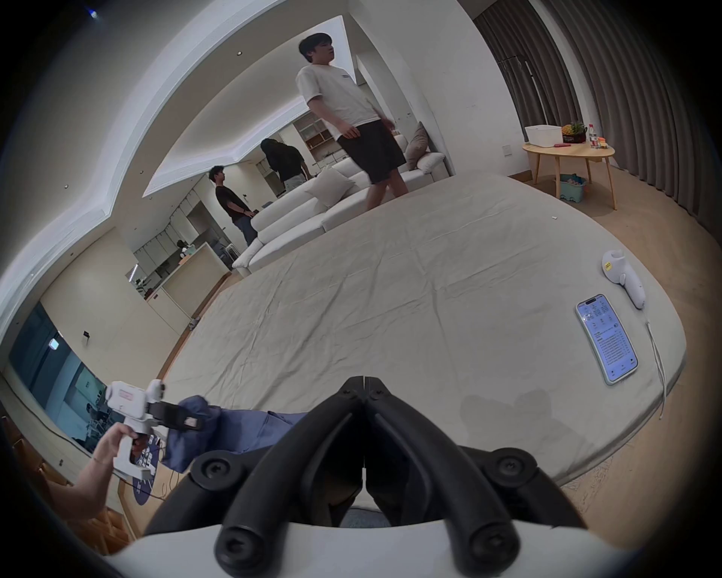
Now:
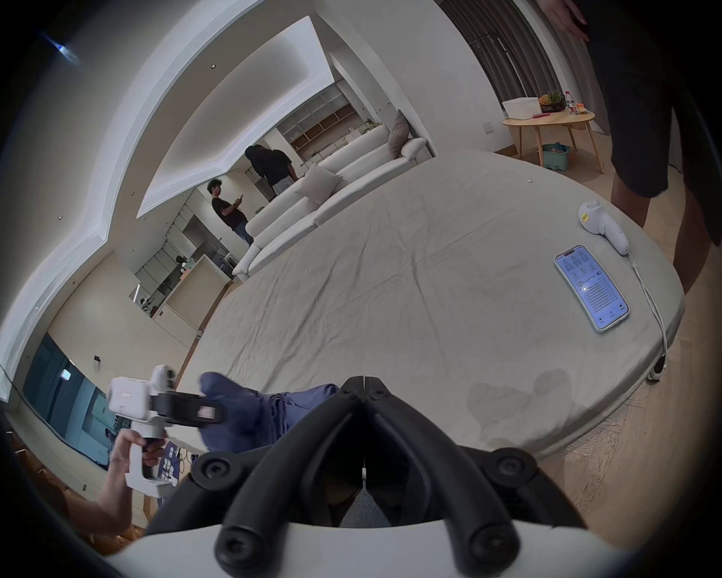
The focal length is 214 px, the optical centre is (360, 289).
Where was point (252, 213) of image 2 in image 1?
[259, 207]
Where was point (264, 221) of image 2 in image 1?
[270, 216]
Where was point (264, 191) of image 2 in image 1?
[273, 186]
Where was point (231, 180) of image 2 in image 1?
[242, 171]
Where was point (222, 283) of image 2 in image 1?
[220, 273]
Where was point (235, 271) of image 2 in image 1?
[235, 264]
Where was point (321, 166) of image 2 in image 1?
[335, 169]
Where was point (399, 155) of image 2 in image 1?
[415, 167]
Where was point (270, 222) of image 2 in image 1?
[277, 218]
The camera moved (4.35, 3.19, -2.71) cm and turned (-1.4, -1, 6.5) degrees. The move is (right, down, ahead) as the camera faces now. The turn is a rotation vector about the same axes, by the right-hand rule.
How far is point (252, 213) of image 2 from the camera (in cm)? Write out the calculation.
In image 1: (259, 207)
Lens distortion: too large to triangulate
Depth by eye: about 557.9 cm
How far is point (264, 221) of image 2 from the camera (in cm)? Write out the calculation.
In image 1: (270, 216)
Lens distortion: too large to triangulate
Depth by eye: about 268.2 cm
